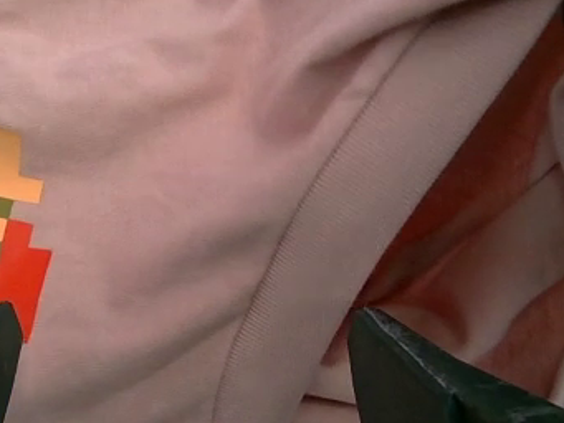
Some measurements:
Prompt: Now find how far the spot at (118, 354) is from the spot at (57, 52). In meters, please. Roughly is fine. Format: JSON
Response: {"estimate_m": 0.09}

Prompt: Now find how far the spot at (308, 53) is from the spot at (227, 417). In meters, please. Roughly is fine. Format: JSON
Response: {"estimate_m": 0.10}

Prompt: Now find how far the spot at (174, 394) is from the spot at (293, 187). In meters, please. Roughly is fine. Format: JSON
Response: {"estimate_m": 0.07}

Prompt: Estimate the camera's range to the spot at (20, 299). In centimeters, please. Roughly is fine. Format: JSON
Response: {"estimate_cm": 17}

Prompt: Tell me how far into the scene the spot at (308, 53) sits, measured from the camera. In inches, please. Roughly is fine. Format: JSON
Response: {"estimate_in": 6}

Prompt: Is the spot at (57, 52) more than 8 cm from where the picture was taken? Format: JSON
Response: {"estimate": true}

